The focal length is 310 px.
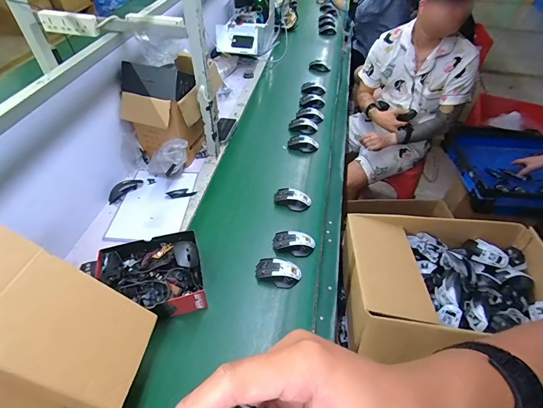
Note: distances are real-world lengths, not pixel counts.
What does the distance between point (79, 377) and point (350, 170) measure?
4.078ft

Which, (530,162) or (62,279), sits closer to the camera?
(62,279)

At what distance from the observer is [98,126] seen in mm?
951

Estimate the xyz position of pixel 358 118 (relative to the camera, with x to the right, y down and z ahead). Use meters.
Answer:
(0.442, -0.431, 1.582)

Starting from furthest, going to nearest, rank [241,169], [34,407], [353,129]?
[353,129] → [241,169] → [34,407]

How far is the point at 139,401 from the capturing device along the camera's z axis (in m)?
0.625

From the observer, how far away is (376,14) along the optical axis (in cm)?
208.5

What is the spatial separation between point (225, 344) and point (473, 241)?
2.559ft

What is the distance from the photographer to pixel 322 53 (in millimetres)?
1995

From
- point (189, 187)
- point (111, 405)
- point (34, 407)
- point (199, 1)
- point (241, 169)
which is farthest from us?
point (241, 169)

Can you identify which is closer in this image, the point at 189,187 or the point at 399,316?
the point at 399,316

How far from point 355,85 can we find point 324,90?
0.792 metres

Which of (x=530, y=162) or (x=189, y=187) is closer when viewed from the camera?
(x=189, y=187)

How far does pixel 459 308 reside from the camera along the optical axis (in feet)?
2.455

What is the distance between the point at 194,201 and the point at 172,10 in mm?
659

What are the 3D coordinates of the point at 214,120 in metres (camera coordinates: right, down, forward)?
(-0.196, -0.286, 1.071)

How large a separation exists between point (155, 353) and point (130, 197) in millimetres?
520

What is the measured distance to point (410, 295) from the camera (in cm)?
75.6

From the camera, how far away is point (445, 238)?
1.011 m

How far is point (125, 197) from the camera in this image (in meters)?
1.018

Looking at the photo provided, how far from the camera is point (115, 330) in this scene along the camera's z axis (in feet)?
1.874

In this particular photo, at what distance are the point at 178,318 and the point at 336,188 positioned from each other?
62.4 cm

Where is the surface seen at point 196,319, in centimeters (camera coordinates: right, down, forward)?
(-18.1, 27.8, 75.7)
